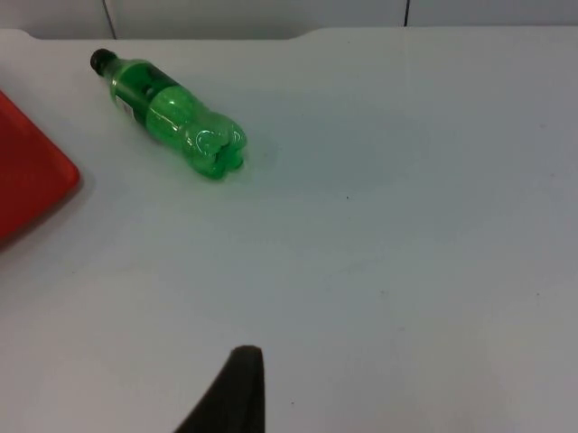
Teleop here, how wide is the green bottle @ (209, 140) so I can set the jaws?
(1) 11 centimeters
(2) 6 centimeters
(2)
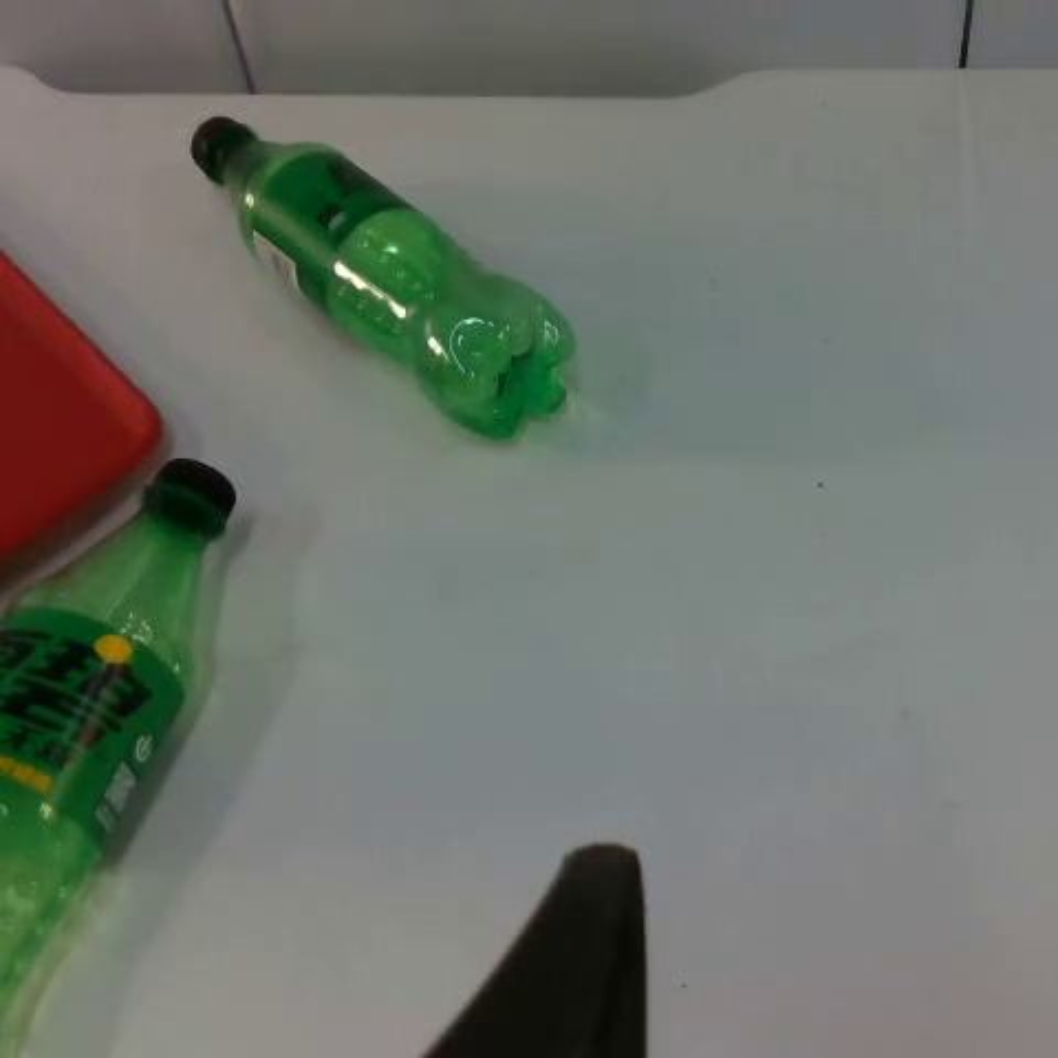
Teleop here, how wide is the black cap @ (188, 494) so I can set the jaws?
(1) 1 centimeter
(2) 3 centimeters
(2)
